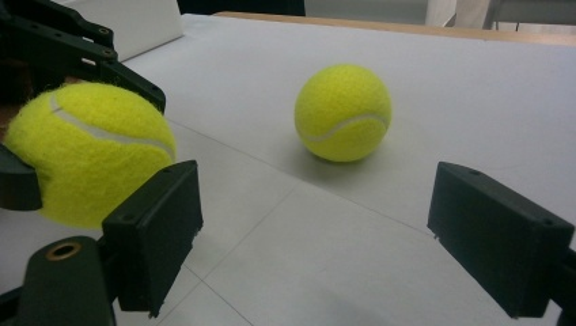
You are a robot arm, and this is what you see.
Q1. Of the two, the free ball at pixel (344,113) and the held ball at pixel (91,154), which is closest to the camera? Answer in a sentence.
A1. Checking the free ball at pixel (344,113) against the held ball at pixel (91,154), the one with less depth is the held ball.

